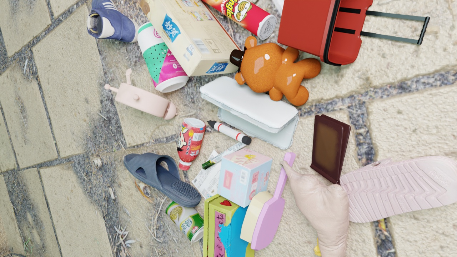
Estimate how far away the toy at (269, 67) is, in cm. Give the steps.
Edges: (229, 56), (308, 92)
Actual size across the view: about 17.0 cm
Size in the image = sqrt((308 - 229)^2 + (92 - 56)^2) = 87 px
Focal length: about 330 px
Distance = focal length * actual size / size in the image = 330 * 17.0 / 87 = 64.5 cm
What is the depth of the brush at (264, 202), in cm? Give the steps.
Edges: (286, 152), (254, 250)
Actual size across the view: about 22.5 cm
Size in the image = sqrt((286 - 254)^2 + (250 - 152)^2) = 103 px
Distance = focal length * actual size / size in the image = 330 * 22.5 / 103 = 72.1 cm
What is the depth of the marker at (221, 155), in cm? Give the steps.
Edges: (202, 168), (244, 143)
Actual size across the view: about 11.6 cm
Size in the image = sqrt((244 - 202)^2 + (168 - 143)^2) = 49 px
Distance = focal length * actual size / size in the image = 330 * 11.6 / 49 = 78.1 cm
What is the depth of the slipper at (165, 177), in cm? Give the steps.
Edges: (126, 154), (200, 200)
Actual size across the view: about 24.2 cm
Size in the image = sqrt((200 - 126)^2 + (200 - 154)^2) = 87 px
Distance = focal length * actual size / size in the image = 330 * 24.2 / 87 = 91.8 cm
